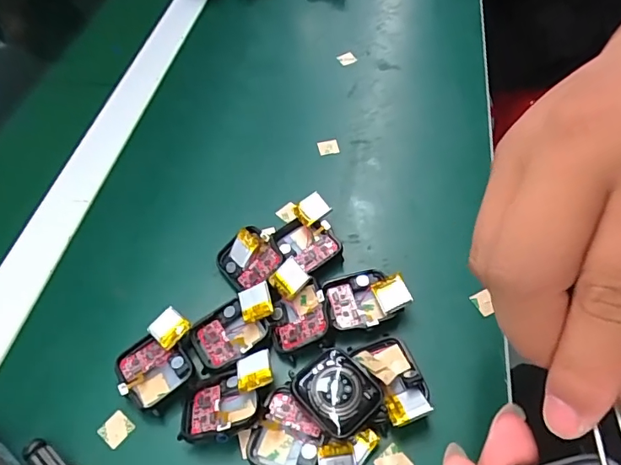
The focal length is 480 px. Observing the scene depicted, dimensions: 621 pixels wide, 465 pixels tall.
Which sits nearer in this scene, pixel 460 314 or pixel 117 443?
pixel 117 443

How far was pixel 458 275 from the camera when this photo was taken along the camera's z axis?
12.14 inches

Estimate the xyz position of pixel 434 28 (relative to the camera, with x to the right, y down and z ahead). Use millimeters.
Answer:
(125, -207, 489)

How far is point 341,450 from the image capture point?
0.241 m

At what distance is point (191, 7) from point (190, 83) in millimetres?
170

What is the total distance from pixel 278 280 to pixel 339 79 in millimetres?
226

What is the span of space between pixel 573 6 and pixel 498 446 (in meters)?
0.812

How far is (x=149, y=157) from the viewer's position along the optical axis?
40.3 centimetres

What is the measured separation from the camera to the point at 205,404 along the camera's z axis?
0.856ft

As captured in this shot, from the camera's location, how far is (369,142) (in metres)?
0.389

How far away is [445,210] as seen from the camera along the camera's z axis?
13.62 inches

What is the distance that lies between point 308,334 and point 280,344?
0.019 metres

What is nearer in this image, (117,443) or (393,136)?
(117,443)

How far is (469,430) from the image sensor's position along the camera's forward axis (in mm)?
256

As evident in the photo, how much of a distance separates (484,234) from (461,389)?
14.1 cm

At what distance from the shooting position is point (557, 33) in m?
0.773

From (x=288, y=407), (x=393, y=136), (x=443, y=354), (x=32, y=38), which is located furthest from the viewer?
(x=32, y=38)

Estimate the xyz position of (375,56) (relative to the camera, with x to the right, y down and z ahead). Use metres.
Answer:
(0.061, -0.166, 0.454)

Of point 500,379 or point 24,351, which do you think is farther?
point 24,351

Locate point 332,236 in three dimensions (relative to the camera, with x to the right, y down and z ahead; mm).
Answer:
(15, 3, 322)

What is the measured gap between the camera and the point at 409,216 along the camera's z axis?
1.128 ft

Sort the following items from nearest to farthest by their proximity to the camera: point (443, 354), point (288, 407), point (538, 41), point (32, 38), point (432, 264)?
point (288, 407)
point (443, 354)
point (432, 264)
point (538, 41)
point (32, 38)

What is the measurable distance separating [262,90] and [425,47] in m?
0.165
